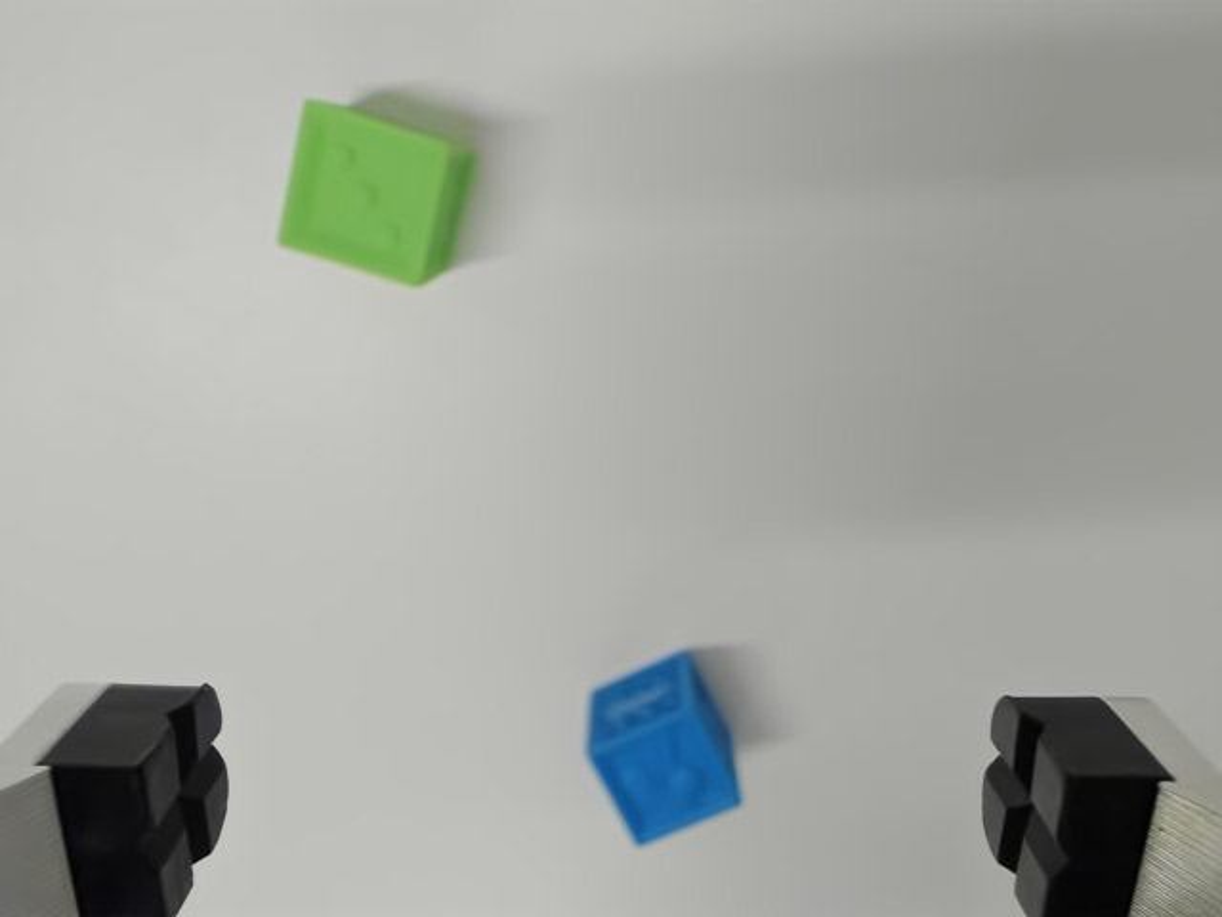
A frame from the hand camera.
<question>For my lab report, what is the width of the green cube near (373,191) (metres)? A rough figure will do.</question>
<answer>Maybe 0.07 metres.</answer>
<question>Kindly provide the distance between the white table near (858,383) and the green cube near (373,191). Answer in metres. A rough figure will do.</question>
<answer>I get 0.22 metres.</answer>
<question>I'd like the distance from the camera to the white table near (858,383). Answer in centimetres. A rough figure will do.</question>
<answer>43 centimetres, roughly.</answer>
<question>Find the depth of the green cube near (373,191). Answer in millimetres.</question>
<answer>The depth is 357 millimetres.</answer>
